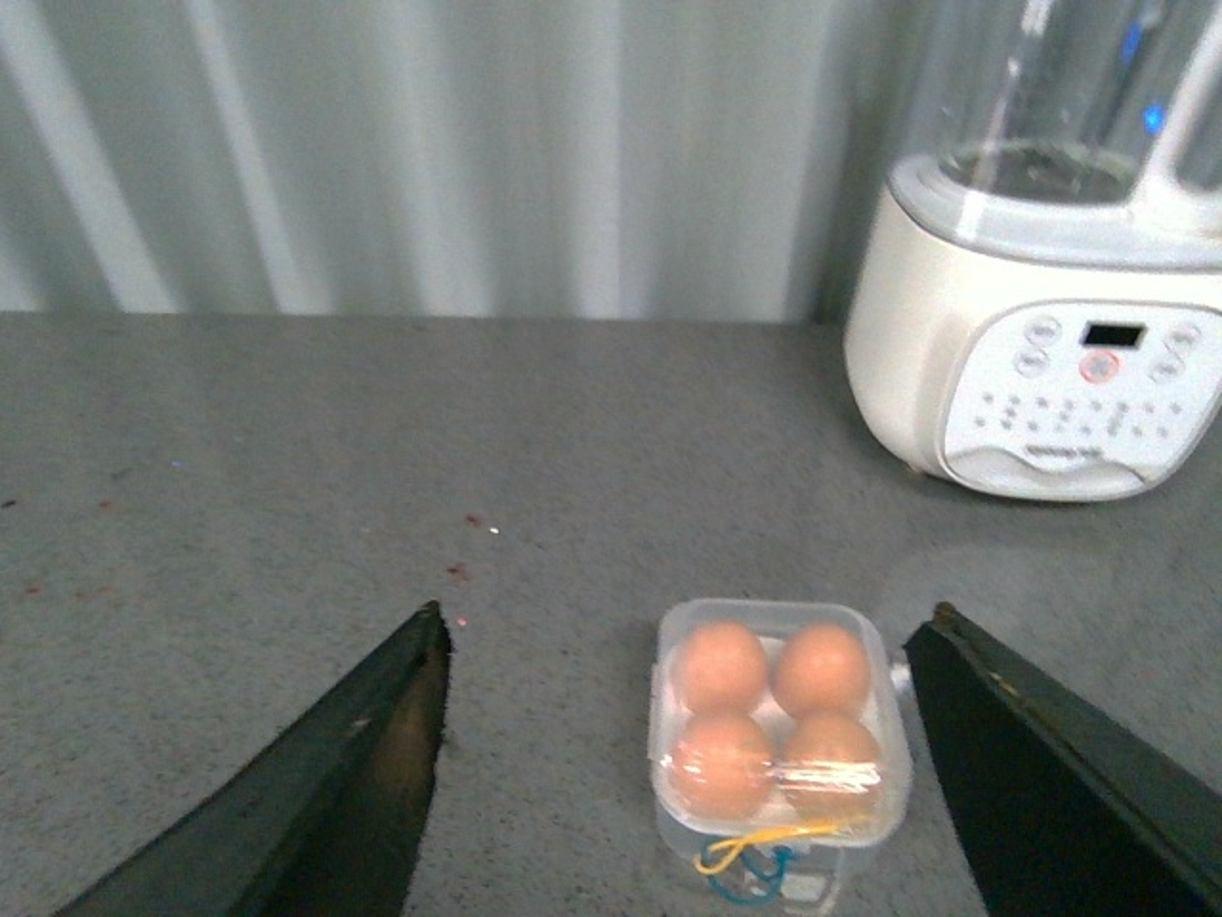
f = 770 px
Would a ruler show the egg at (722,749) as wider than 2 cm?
Yep.

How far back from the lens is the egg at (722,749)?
294 mm.

